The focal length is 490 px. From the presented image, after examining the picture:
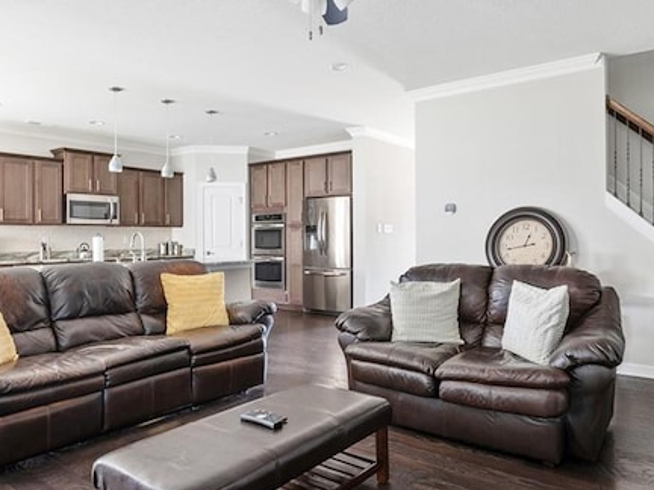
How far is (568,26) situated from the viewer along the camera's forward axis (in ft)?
11.6

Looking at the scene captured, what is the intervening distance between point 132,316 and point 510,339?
9.09 feet

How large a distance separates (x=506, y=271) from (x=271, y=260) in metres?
5.17

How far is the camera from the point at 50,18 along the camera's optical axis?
11.4ft

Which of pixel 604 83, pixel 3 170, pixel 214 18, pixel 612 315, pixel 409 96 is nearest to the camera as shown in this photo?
pixel 612 315

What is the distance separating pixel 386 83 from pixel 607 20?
6.71 feet

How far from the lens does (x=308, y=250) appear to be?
7.64 metres

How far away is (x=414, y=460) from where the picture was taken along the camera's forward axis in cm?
258

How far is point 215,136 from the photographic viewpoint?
7.56 m

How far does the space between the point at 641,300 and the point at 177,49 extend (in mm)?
4332

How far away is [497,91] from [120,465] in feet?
14.4

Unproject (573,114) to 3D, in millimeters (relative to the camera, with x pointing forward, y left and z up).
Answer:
(4259, -2183, 1159)

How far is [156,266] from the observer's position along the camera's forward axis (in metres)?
4.16

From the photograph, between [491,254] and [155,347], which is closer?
[155,347]

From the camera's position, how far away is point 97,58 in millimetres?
4249

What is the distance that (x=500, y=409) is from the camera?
2569mm

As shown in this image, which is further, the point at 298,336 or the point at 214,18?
the point at 298,336

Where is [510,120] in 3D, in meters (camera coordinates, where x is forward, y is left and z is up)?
(4.61, -1.76, 1.19)

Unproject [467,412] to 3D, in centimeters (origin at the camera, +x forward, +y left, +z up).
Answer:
(270, -79, -94)

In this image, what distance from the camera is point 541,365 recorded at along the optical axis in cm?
262

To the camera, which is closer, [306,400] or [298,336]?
[306,400]

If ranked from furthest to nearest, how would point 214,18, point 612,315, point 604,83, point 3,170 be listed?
point 3,170 > point 604,83 > point 214,18 > point 612,315

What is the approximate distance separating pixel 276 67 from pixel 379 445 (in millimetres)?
3399
